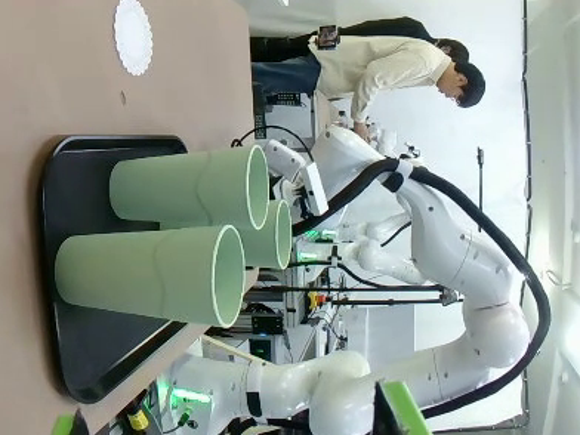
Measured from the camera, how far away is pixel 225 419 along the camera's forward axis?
3.223ft

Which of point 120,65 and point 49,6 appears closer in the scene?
point 49,6

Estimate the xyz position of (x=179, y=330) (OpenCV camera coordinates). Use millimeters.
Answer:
(-156, 162, 744)

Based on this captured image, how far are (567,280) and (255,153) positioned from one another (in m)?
4.568

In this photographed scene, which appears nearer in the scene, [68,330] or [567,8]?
[68,330]

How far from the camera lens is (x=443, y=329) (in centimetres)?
317.0

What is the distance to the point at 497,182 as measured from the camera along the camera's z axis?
11.298 ft

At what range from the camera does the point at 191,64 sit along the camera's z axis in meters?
0.838

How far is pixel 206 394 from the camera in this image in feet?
3.175

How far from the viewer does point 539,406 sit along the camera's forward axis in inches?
177.56

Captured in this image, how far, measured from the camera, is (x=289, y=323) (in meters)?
2.617

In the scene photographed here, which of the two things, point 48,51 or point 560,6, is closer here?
point 48,51

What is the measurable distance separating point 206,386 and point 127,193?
0.560 meters

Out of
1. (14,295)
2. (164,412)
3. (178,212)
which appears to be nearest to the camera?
(14,295)

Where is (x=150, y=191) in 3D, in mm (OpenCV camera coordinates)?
(-139, -26, 523)

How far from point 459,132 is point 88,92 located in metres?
3.177

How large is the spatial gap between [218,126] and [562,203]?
428.0 cm

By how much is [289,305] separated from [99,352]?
6.764 ft

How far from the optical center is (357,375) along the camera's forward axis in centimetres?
93.8

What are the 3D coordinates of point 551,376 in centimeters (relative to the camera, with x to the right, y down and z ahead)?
(247.4, 148.3, 451.0)

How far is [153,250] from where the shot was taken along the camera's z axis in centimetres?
41.7

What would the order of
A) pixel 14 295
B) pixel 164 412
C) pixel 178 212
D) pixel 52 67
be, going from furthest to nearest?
pixel 164 412 → pixel 178 212 → pixel 52 67 → pixel 14 295

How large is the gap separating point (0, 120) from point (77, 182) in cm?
12.3
